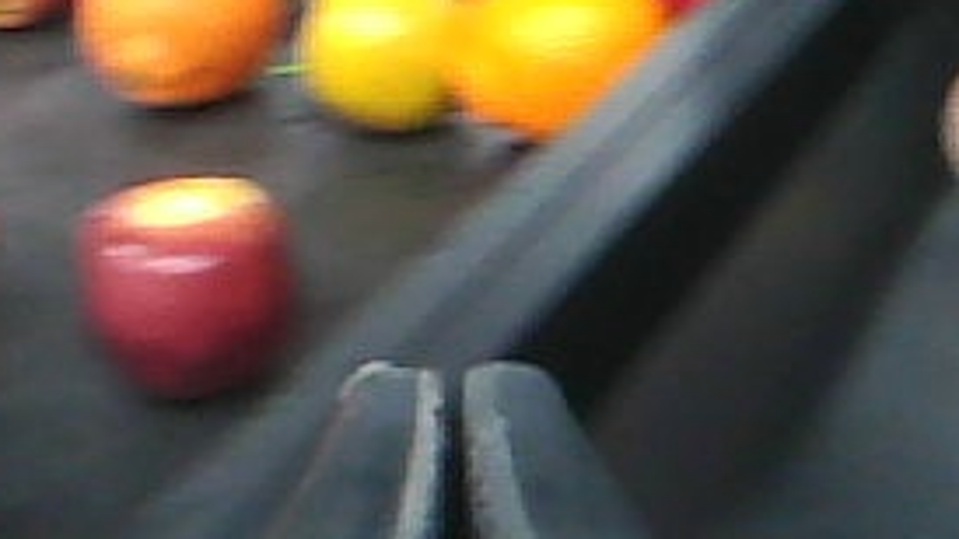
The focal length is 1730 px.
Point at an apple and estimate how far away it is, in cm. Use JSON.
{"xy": [180, 257], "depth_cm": 61.1}
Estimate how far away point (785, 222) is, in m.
0.710
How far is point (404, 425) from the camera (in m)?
0.106
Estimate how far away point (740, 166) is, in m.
0.682
